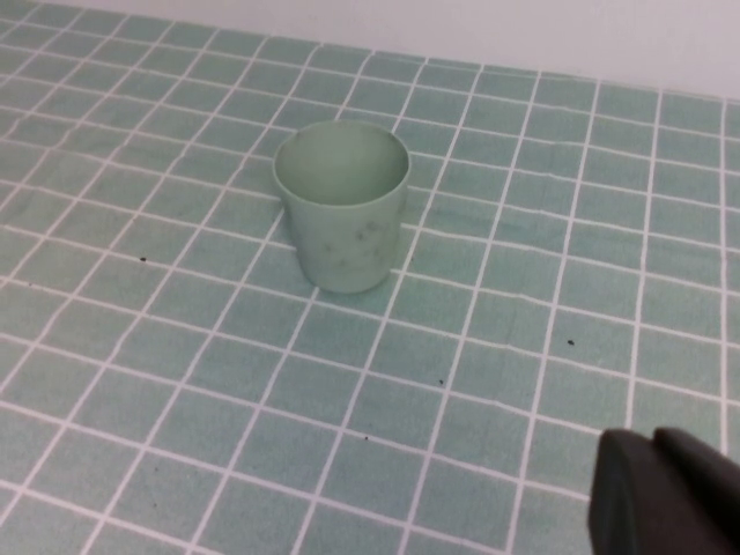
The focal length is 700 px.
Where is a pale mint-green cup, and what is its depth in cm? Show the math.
Pixel: (340, 170)
Opposite edges: (341, 121), (341, 291)
Size in pixels = 291 - 121 = 170 px
Physical size ~ 10.3 cm
Distance = focal length * physical size / size in pixels = 700 * 10.3 / 170 = 42.4 cm
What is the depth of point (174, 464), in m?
0.368
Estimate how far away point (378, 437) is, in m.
0.377
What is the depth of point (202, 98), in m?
0.584
